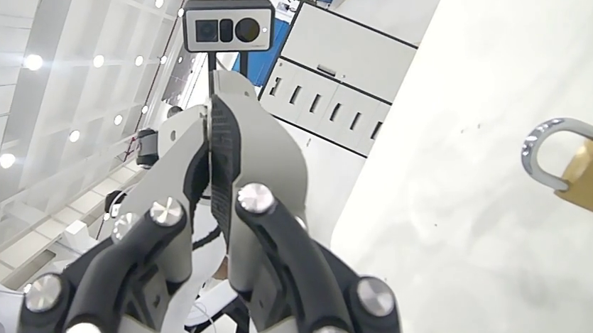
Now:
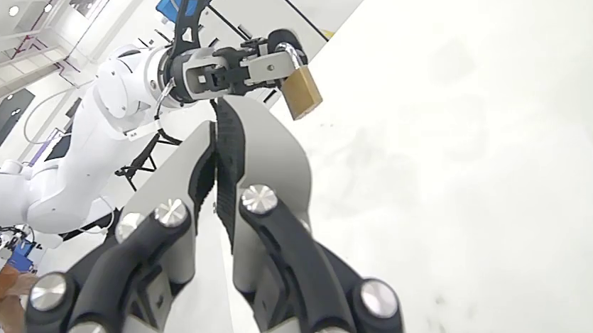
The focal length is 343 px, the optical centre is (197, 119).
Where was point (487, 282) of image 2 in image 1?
out of view
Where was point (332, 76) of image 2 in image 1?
[452, 58]
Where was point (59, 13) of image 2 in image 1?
[155, 111]
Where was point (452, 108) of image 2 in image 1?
out of view
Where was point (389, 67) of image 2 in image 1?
[535, 7]
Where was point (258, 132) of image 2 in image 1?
moved
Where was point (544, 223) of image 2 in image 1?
out of view
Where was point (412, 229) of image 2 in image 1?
out of view
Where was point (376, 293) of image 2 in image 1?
on the gripper
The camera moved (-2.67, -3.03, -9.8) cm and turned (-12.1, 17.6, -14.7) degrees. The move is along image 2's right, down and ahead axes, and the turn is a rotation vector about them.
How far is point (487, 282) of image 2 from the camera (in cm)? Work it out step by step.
In image 1: out of view, so can't triangulate
Depth ≈ 20.7 cm
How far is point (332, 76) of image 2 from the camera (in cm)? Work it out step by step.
In image 1: (452, 58)
Lens distortion: too large to triangulate
Depth ≈ 56.7 cm
